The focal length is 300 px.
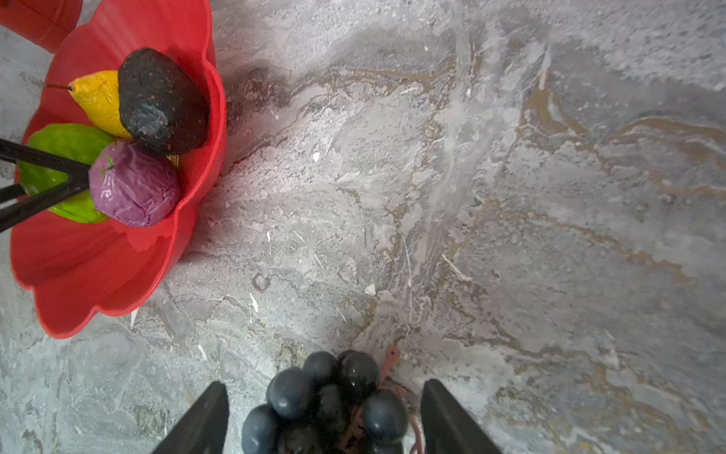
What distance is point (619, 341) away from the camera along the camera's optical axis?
0.439ft

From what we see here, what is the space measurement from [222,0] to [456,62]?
213 mm

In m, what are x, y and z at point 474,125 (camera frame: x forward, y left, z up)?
(0.163, -0.056, 0.049)

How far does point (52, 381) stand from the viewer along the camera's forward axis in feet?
0.800

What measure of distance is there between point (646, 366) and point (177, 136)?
0.265 metres

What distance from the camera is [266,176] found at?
0.656 feet

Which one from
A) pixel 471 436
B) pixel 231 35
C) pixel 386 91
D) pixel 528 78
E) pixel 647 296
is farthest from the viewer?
pixel 231 35

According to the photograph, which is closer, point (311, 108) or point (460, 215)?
point (460, 215)

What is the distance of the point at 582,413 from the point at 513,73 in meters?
0.147

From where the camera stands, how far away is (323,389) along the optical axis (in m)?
0.127

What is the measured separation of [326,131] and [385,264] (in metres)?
0.089

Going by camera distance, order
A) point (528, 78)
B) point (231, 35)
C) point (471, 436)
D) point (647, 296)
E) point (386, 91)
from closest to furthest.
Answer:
point (471, 436) → point (647, 296) → point (528, 78) → point (386, 91) → point (231, 35)

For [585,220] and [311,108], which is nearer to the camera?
[585,220]

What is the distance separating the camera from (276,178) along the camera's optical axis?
0.197 metres

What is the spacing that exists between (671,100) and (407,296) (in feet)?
0.438

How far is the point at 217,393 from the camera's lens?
0.257 feet

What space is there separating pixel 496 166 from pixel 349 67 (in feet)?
0.354

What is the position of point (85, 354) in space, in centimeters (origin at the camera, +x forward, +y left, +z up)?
(23.4, 25.1, -10.8)

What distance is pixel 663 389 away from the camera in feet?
0.420

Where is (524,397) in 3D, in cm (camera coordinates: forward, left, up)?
(13.9, -6.8, -6.9)

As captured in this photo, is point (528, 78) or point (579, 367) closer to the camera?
point (579, 367)

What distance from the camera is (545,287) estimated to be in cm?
14.3

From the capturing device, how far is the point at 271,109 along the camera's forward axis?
0.681ft
